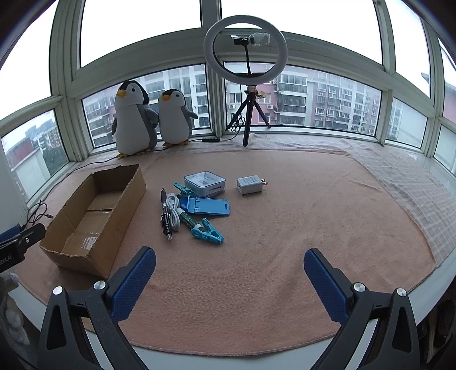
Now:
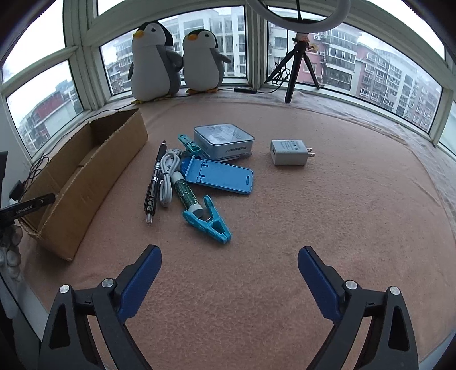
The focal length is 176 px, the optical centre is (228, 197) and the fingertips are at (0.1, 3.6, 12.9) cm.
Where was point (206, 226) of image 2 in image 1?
[207, 234]
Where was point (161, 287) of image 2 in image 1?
[187, 275]
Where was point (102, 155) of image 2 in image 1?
[124, 200]
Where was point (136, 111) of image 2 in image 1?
[138, 166]
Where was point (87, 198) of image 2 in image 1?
[117, 231]
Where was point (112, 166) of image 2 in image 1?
[129, 207]
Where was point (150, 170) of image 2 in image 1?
[158, 208]
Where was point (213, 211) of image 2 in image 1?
[209, 226]
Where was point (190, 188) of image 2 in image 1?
[191, 216]
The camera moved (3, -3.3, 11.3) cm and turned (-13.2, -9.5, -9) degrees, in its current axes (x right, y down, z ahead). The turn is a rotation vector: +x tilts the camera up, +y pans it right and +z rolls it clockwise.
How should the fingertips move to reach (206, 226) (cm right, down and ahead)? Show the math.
Match in image 1: (207, 234)
Lens distortion: small
With the camera's turn undone = (207, 234) rotated by (13.2, 9.5, 9) degrees = (234, 192)
Disparity in y = 192 − 226 = -34 px
Pixels from centre = 192 − 197 = -5 px
Depth = (focal length × move down − pixels from centre × move ahead) ÷ disparity = (176 × (-3.3) − (-5) × 11.3) ÷ (-34) = (-580.8 − (-56.5)) ÷ (-34) = -524.3 ÷ (-34) = 15.4 cm
Right of the camera = (x − centre x) × depth ÷ focal length = (206 − 228) × 15.4 ÷ 176 = -1.9 cm
Down from the camera = (y − centre y) × depth ÷ focal length = (226 − 197) × 15.4 ÷ 176 = 2.5 cm
From the fingertips = (right, down, depth) − fingertips = (-1.9, 2.5, 15.4) − (0.1, 3.6, 12.9) = (-2.0, -1.1, 2.5) cm
Between the fingers? no
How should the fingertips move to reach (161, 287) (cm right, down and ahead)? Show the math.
Match in image 1: (187, 275)
Lens distortion: large, but it mostly cancels out here
With the camera's turn undone = (187, 275) rotated by (13.2, 9.5, 9) degrees = (211, 225)
Disparity in y = 225 − 287 = -62 px
Pixels from centre = 225 − 197 = 28 px
Depth = (focal length × move down − pixels from centre × move ahead) ÷ disparity = (176 × (-3.3) − 28 × 11.3) ÷ (-62) = (-580.8 − 316.4) ÷ (-62) = -897.2 ÷ (-62) = 14.5 cm
Right of the camera ≈ -6.4 cm
Down from the camera ≈ 8.6 cm
From the fingertips = (right, down, depth) − fingertips = (-6.4, 8.6, 14.5) − (0.1, 3.6, 12.9) = (-6.5, 5.0, 1.6) cm
Between the fingers? no
